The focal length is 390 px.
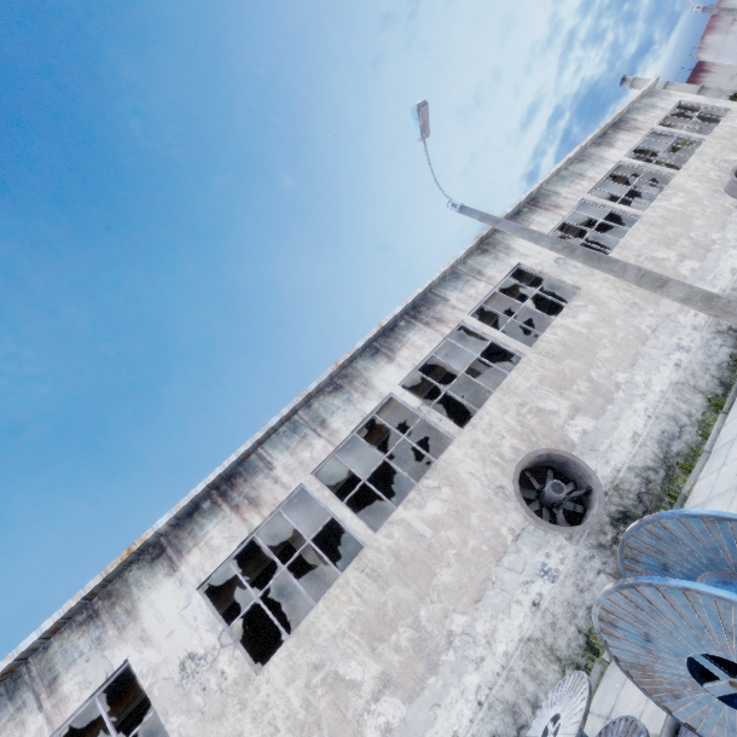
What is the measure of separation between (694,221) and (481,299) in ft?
33.5

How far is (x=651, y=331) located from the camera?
1350 cm

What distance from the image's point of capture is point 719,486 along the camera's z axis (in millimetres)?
8497

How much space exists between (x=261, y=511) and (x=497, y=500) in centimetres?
662

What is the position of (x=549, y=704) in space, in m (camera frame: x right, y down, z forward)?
(3.11, 5.82, 6.63)

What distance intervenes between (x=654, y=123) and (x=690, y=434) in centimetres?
1979

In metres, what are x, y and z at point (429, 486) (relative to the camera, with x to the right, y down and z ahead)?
(1.73, 3.38, 11.00)

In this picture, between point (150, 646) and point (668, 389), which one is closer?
point (150, 646)

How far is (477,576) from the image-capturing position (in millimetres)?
9573

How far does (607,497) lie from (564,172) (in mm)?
16663

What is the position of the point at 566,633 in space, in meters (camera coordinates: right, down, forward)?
(4.49, 6.05, 8.77)

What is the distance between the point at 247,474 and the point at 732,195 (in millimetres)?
23289

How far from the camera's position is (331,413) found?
12.7 m

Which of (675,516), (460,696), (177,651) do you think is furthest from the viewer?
(177,651)

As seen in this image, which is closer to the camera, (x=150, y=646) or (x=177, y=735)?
(x=177, y=735)

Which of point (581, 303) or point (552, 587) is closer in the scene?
point (552, 587)

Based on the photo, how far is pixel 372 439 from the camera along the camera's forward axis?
15191 mm

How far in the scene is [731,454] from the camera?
353 inches

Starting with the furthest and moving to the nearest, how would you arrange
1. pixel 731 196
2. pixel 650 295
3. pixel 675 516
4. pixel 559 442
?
pixel 731 196
pixel 650 295
pixel 559 442
pixel 675 516

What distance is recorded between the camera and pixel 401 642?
892cm

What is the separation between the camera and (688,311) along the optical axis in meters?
13.9

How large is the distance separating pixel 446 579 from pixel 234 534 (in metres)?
5.80

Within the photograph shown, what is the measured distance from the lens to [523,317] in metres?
31.2
